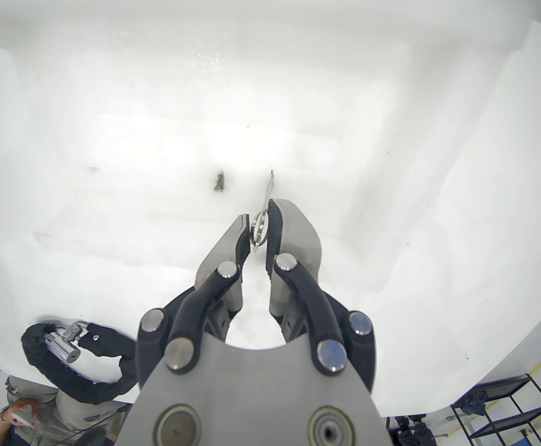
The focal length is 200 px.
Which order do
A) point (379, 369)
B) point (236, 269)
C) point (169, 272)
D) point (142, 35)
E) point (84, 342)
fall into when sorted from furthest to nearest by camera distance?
1. point (379, 369)
2. point (84, 342)
3. point (169, 272)
4. point (142, 35)
5. point (236, 269)

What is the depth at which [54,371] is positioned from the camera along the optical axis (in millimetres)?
303

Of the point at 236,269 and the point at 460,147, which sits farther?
the point at 460,147

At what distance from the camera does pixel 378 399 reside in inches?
13.46

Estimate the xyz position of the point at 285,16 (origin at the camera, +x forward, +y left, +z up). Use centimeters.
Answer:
(10.3, -1.3, 10.9)

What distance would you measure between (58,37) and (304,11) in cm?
15.8

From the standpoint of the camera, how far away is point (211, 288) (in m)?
0.08

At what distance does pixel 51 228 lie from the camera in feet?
0.64

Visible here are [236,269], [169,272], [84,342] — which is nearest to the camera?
[236,269]

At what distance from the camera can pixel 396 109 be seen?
12.5cm

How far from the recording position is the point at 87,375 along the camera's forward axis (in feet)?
1.10

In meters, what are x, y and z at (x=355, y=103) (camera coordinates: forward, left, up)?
(0.125, -0.060, 0.072)

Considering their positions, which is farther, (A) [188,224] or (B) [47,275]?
(B) [47,275]

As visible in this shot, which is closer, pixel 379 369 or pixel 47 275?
pixel 47 275

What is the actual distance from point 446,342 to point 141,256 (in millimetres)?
417

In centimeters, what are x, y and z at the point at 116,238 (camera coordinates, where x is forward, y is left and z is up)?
(19.7, 14.5, -2.2)

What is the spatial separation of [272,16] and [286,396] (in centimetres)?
16.5

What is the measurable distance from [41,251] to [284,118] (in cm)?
28.5

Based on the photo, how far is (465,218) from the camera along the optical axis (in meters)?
0.18

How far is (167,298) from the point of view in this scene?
0.769ft

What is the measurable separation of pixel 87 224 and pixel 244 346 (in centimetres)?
23.9

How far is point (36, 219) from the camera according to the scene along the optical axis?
0.19m

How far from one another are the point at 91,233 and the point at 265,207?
0.578 feet
